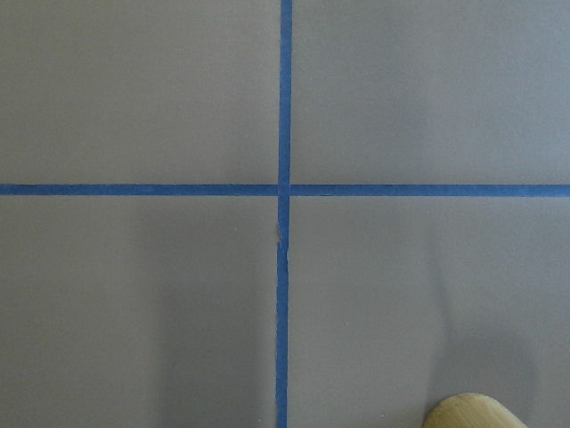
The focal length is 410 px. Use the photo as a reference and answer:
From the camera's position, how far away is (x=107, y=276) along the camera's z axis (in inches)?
14.20

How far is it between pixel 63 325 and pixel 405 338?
0.30 meters

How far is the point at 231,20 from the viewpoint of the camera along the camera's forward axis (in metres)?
0.36

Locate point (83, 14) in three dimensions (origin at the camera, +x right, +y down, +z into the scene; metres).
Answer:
(-0.183, -0.179, 0.371)

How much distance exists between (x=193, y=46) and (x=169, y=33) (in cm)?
2.5

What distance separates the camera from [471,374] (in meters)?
0.34

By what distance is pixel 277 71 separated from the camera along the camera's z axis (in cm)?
36.1

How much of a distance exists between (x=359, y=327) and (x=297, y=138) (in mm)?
170

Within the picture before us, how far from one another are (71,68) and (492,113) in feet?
1.22

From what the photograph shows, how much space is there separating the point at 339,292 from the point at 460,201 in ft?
0.42

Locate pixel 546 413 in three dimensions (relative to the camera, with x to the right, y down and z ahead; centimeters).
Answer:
(21.6, 16.7, 34.0)

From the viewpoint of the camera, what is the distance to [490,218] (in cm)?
34.8

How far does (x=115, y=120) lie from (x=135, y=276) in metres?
0.14

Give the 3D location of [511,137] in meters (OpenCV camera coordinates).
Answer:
(0.192, -0.064, 0.350)

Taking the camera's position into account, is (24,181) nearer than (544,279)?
No

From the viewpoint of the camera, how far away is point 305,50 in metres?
0.36

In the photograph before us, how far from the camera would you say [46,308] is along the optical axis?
0.36m

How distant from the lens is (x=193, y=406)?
353mm

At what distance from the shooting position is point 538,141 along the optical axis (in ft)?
1.14
